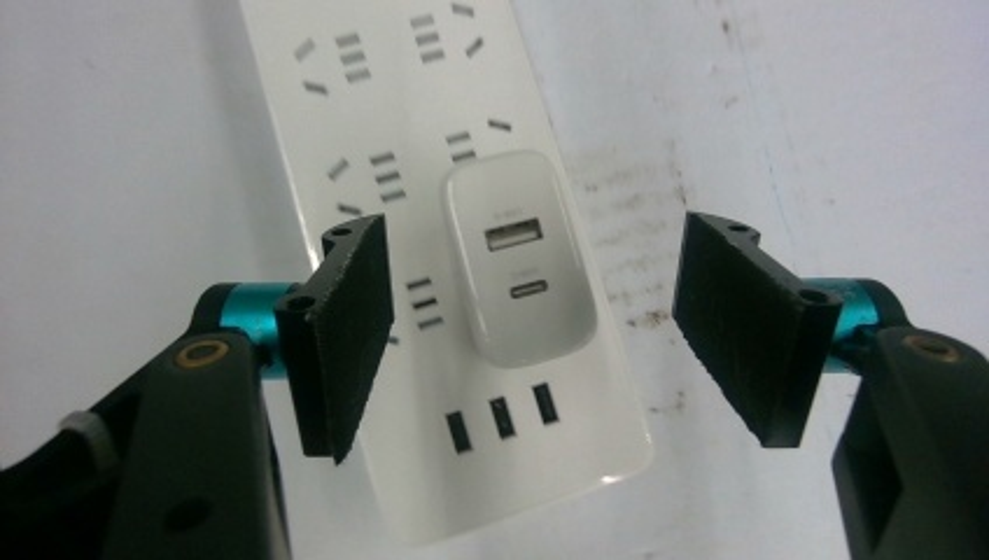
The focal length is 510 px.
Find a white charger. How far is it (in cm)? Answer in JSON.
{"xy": [546, 271], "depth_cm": 15.7}
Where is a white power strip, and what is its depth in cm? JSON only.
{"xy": [402, 92], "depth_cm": 16.6}
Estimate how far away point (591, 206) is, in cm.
19.5
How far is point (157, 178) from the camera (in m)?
0.187
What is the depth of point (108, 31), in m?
0.193
